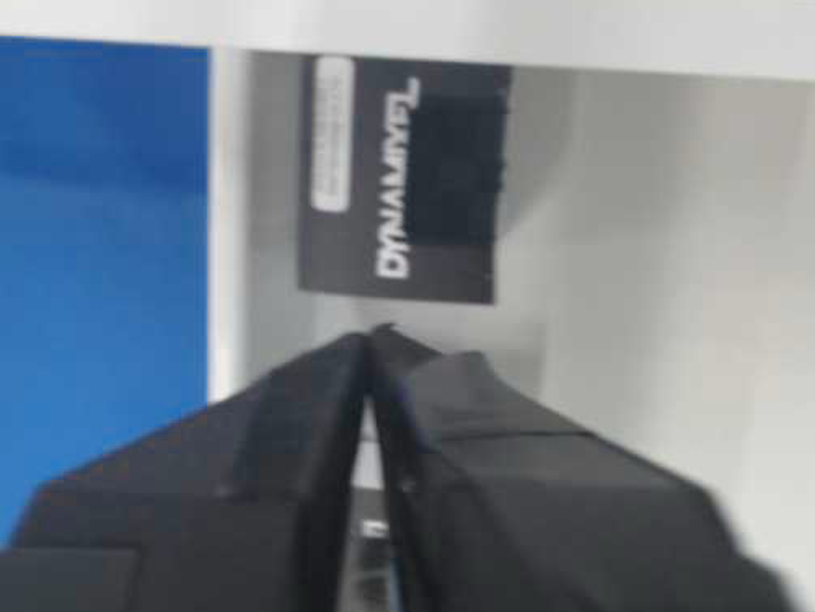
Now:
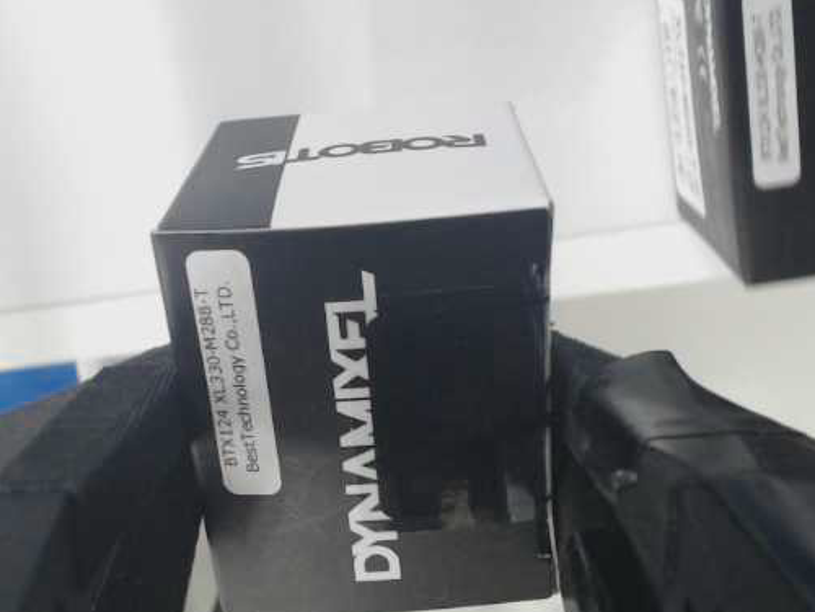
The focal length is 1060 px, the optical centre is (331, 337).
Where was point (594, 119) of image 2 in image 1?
out of view
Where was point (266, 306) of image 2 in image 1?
moved
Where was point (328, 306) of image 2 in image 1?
moved
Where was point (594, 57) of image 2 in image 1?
out of view
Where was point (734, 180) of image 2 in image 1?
out of view
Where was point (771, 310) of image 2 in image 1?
out of view
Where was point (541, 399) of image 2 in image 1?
on the gripper
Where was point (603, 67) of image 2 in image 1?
out of view
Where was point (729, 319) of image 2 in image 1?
out of view
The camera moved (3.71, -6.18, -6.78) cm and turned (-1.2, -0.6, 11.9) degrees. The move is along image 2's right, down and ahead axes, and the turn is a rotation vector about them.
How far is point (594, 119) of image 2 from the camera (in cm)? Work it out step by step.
In image 1: out of view, so can't triangulate
Depth by eye ≈ 24.2 cm
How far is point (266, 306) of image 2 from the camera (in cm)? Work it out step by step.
In image 1: it moved, so can't triangulate
Depth by eye ≈ 11.4 cm
